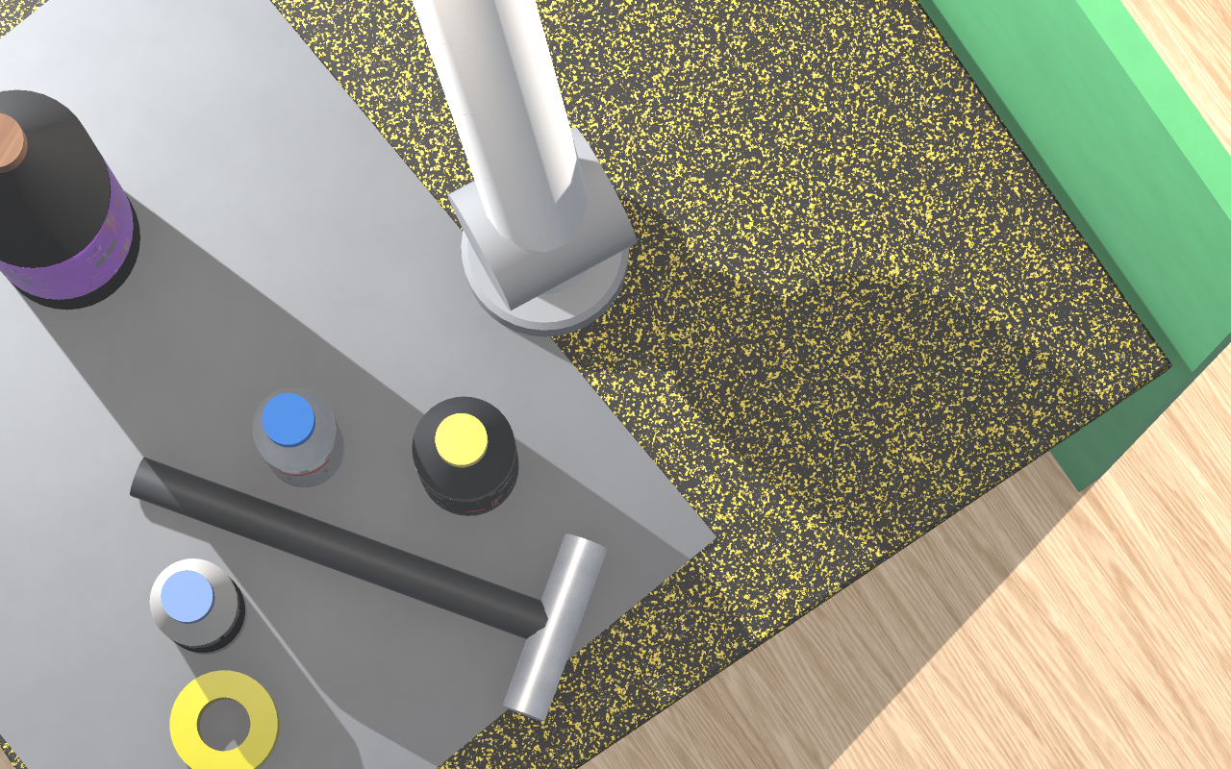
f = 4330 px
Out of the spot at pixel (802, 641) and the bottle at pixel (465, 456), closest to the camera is the bottle at pixel (465, 456).
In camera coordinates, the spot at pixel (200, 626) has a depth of 2.51 metres.
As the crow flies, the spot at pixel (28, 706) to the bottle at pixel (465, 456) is 0.33 metres.
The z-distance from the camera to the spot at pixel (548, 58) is 2.26 metres.
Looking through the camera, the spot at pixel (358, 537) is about 2.59 metres away.
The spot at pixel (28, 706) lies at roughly 2.60 metres from the camera.
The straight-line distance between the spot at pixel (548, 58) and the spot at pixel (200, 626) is 0.45 metres.
